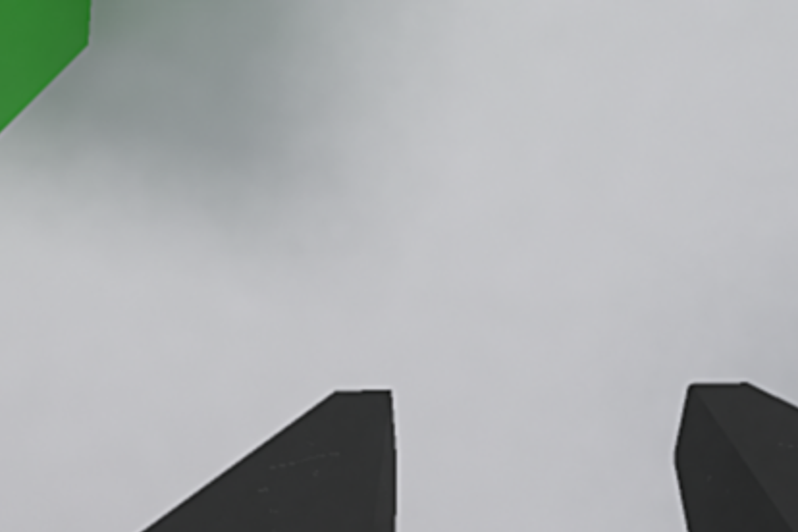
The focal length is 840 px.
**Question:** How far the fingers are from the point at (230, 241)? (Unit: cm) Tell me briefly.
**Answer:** I estimate 20.1 centimetres.

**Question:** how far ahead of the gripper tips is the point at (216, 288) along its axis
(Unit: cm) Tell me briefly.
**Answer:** Approximately 16.8 centimetres.

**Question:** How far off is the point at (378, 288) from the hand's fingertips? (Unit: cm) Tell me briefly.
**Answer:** approx 19.6 centimetres

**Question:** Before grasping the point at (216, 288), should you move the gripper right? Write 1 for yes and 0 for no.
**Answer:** 0

